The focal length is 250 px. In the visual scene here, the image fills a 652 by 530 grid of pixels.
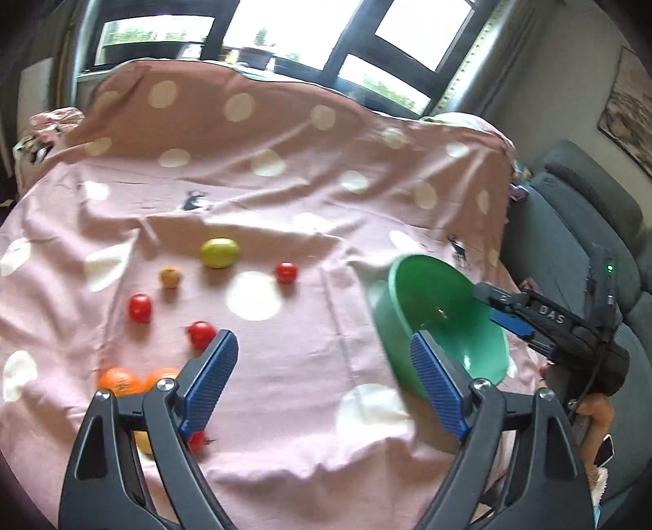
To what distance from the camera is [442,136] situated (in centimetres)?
60.3

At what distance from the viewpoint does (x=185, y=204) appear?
0.333 m

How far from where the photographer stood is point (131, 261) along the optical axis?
21.3cm

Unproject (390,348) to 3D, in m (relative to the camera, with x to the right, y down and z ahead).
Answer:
(0.067, 0.086, 0.247)

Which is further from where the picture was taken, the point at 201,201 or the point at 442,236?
the point at 442,236

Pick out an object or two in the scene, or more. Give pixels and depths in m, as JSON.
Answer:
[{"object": "yellow-green fruit", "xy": [220, 253], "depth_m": 0.271}, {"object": "small brownish fruit", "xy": [170, 277], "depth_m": 0.227}, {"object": "bowl", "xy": [432, 294], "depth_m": 0.364}]

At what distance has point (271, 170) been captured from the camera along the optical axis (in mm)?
458

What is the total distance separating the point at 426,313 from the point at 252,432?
295 mm

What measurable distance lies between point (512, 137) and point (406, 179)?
100.2 centimetres

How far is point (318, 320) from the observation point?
28.4cm

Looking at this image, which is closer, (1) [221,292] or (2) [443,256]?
(1) [221,292]

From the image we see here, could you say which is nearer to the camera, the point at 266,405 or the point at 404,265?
the point at 266,405

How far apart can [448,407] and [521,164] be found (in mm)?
1301

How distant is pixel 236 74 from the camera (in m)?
0.402

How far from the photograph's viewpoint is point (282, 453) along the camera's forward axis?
0.542 feet

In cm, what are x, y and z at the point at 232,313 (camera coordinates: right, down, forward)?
(-10.2, 5.0, 25.4)

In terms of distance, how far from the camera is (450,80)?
97.0cm

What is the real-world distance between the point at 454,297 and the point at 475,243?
33.9 centimetres
